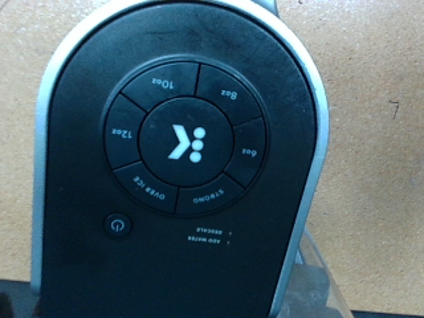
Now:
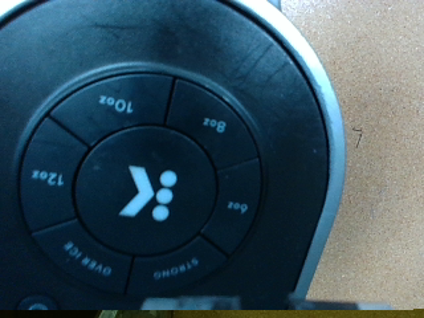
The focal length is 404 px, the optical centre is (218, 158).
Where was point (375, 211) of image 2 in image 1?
[414, 180]
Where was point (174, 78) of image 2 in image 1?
[199, 64]
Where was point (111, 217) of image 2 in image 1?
[163, 160]
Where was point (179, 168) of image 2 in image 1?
[206, 125]
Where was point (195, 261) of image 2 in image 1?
[221, 191]
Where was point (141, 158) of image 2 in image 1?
[180, 119]
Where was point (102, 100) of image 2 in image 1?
[154, 81]
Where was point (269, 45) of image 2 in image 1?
[265, 37]
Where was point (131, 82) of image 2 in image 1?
[172, 68]
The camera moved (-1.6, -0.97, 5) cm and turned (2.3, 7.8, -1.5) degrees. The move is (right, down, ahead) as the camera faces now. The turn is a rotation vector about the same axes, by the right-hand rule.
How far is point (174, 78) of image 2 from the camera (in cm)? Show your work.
Match in image 1: (199, 64)
Lens distortion: small
Without the rotation = (199, 64) rotated by (-2.3, -7.8, 1.5) degrees = (146, 78)
Disparity in x = 146 - 174 = -28 px
Pixels from centre = 146 - 218 = -72 px
Depth = (focal length · move right - pixels from centre · move ahead) / disparity = (404 · (-1.6) - (-72) · 5) / (-28) = (-646.4 - (-360)) / (-28) = -286.4 / (-28) = 10.2 cm
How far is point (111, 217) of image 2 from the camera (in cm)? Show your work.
Match in image 1: (163, 160)
Lens distortion: small
Without the rotation = (163, 160) rotated by (-2.3, -7.8, 1.5) degrees = (105, 174)
Disparity in y = 174 - 217 = -43 px
Pixels from centre = 174 - 158 = 16 px
Depth = (focal length · move down - pixels from centre · move ahead) / disparity = (404 · (-0.97) - 16 · 5) / (-43) = (-391.88 - 80) / (-43) = -471.88 / (-43) = 11.0 cm
